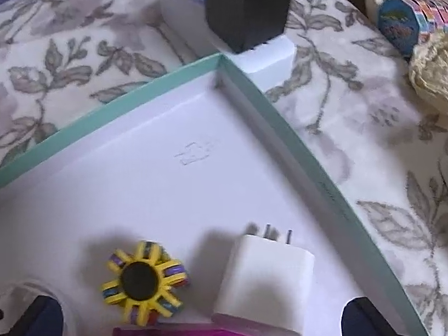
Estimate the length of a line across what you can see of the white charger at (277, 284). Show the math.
Physical size ≈ 4.0 cm
Edge pixels: (226, 270), (309, 294)
Size in the image = sqrt((309 - 226)^2 + (294 - 270)^2) = 86 px
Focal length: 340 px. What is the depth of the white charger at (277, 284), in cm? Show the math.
Distance = focal length * physical size / size in the image = 340 * 4.0 / 86 = 15.8 cm
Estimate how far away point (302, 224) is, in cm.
18.9
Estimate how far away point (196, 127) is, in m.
0.215
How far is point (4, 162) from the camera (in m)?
0.221
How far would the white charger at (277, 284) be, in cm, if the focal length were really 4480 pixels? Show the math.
Distance = focal length * physical size / size in the image = 4480 * 4.0 / 86 = 208.4 cm
